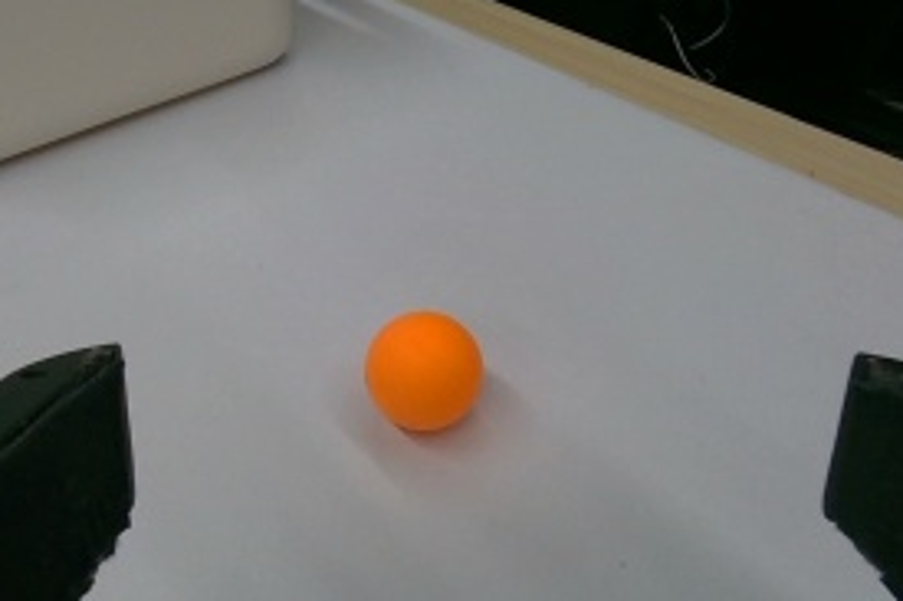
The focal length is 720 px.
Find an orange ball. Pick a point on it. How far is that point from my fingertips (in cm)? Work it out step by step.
Where the fingertips would meet: pixel (461, 369), depth ≈ 11.2 cm
Orange ball: pixel (425, 366), depth ≈ 22.5 cm
Ahead = object depth − fingertip depth = 22.5 − 11.2 = 11.3 cm
Right of the fingertips ≈ -0.2 cm
Down from the fingertips ≈ 0.7 cm
Total distance = √(ahead² + right² + down²) = √(11.3² + (-0.2)² + 0.7²) = 11.3 cm
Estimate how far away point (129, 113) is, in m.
0.395
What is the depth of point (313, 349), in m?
0.273
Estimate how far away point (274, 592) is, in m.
0.205
